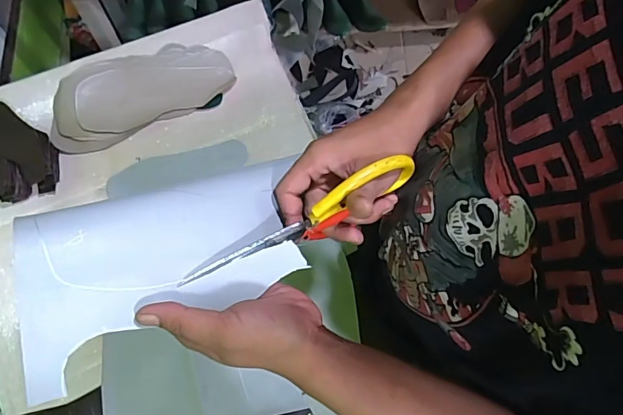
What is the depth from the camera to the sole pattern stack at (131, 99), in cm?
79.3
